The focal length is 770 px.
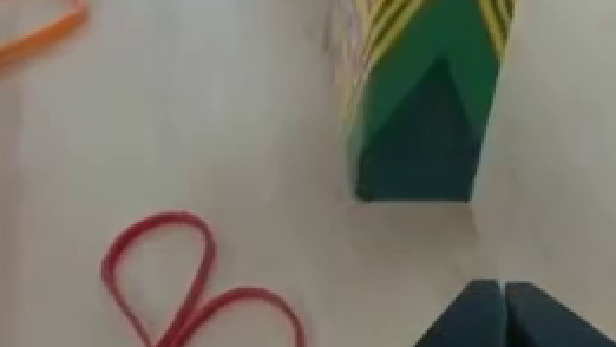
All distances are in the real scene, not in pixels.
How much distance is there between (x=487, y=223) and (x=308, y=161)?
6.0 centimetres

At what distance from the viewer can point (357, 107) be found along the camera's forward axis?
0.197 meters

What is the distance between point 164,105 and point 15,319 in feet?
0.278

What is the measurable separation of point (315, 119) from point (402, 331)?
3.35 inches

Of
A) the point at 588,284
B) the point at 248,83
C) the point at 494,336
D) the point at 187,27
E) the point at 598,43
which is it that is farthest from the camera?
the point at 187,27

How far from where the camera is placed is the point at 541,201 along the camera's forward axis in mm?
206

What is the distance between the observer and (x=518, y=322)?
0.285ft

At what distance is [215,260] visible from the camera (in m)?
0.218

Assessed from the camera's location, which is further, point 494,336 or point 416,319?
point 416,319

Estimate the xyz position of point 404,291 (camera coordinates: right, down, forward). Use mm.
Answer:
(26, 31, 196)

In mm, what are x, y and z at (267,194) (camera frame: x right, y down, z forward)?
(-11, 6, 230)

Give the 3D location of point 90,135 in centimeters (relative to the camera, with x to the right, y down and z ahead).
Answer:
(-6.9, -1.2, 26.5)

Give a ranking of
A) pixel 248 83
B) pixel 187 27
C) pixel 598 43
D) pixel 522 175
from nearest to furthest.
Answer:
1. pixel 522 175
2. pixel 598 43
3. pixel 248 83
4. pixel 187 27

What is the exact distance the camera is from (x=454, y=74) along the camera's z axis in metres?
0.180

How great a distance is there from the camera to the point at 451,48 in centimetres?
17.4

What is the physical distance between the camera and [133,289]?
0.217 meters

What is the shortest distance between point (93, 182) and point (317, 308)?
3.51 inches

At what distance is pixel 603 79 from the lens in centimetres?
23.4

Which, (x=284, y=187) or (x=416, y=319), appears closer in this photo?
(x=416, y=319)

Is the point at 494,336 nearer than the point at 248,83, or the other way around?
the point at 494,336

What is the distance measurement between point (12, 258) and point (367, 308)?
0.105m

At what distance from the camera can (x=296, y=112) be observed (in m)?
0.252
